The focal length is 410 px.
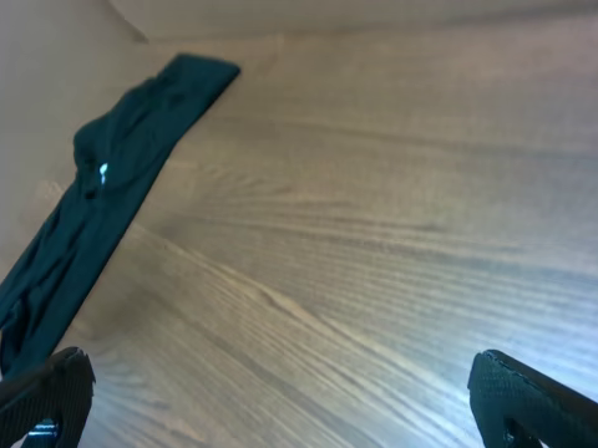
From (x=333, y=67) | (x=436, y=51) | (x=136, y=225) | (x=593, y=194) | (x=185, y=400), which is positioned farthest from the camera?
(x=136, y=225)

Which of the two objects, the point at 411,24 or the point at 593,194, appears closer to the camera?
the point at 593,194

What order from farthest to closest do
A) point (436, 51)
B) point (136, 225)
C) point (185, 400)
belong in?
point (136, 225) → point (436, 51) → point (185, 400)

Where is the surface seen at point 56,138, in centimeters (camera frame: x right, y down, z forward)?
(-53.7, -18.9, 86.5)

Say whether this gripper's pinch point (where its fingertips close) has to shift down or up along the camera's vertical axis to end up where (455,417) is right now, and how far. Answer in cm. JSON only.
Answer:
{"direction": "down", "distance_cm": 11.3}

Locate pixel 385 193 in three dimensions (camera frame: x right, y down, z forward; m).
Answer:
(0.090, -0.032, 0.426)

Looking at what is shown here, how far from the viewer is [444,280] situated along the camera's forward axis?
36.0 centimetres

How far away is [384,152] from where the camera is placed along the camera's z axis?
0.45 metres

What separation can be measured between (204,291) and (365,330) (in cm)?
20.8

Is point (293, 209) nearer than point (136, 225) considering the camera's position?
Yes

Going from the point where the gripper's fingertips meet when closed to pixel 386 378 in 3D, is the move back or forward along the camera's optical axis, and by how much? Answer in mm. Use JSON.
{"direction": "forward", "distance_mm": 251}

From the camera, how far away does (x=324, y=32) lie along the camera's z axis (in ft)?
1.96

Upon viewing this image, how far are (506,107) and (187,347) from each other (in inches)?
16.71

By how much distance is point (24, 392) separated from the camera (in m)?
0.07

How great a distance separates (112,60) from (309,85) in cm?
58.1

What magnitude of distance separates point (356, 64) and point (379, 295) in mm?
316

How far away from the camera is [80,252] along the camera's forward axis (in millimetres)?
643

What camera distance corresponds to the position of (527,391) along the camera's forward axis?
3.00 inches

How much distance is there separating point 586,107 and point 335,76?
28.7 centimetres

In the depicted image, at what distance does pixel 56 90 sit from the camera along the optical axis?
2.730 ft

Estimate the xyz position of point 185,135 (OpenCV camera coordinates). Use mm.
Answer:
(-187, -146, 654)

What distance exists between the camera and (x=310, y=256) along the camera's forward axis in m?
0.43

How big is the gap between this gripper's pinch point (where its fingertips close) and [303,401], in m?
0.30

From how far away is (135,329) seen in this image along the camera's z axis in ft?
1.69

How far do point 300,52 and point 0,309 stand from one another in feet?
2.20

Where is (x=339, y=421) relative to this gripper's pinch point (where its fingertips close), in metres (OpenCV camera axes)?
(0.039, 0.135, 0.253)

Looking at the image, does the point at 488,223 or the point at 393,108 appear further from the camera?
the point at 393,108
